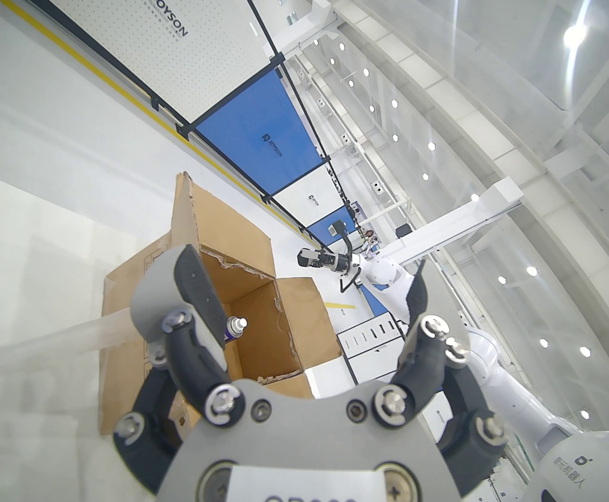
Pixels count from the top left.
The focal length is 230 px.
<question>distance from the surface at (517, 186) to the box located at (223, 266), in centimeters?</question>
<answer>around 600.1 centimeters</answer>
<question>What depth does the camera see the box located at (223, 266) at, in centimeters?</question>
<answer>around 45.2 centimeters</answer>
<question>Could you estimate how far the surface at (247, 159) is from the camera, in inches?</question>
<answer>around 102.5 inches</answer>
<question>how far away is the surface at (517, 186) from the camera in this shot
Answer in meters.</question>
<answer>around 4.325 meters</answer>
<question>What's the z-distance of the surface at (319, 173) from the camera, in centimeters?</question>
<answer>around 323.9 centimeters</answer>
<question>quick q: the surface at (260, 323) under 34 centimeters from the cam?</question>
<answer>no</answer>
